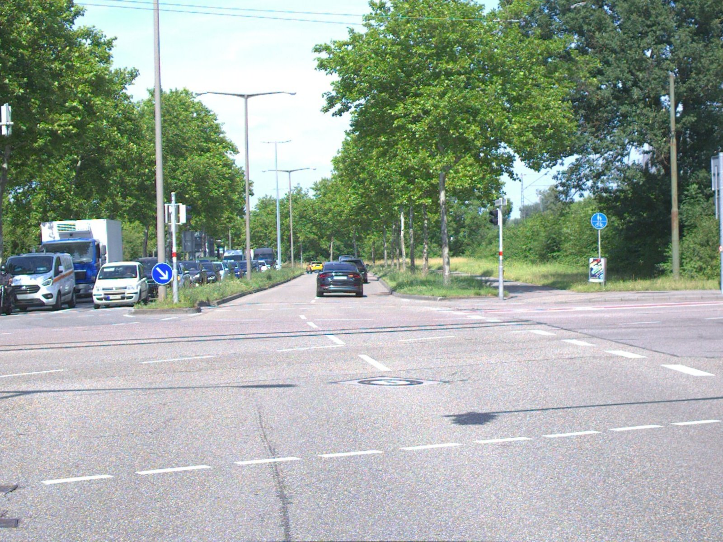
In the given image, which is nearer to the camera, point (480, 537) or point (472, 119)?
point (480, 537)

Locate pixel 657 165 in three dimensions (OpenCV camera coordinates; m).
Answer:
(13.50, -4.80, 70.54)

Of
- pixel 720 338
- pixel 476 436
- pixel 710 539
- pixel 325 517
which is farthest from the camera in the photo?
pixel 720 338

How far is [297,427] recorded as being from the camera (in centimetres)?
1278

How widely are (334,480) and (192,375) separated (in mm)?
8600

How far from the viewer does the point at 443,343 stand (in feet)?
79.1

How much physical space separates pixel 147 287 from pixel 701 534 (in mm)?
44045

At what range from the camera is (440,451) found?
11356mm

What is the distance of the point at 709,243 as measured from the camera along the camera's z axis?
60249mm

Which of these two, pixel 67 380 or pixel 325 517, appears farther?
pixel 67 380

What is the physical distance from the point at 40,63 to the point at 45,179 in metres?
17.2

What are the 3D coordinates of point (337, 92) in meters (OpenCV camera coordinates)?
(-0.94, -6.86, 59.93)

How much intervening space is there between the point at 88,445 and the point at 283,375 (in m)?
6.41

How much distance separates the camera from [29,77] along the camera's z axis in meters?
48.3

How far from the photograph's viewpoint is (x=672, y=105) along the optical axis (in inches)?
2657

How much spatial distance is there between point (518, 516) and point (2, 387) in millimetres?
9404

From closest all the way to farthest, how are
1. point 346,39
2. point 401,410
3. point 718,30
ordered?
1. point 401,410
2. point 346,39
3. point 718,30

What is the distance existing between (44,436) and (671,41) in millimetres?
54204

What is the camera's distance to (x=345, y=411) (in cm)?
1394

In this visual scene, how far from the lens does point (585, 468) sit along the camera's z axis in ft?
34.1

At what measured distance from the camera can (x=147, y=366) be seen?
785 inches

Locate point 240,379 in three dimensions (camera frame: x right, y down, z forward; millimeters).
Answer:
(-1379, 1223, 17595)

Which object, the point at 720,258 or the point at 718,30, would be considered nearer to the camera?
the point at 720,258
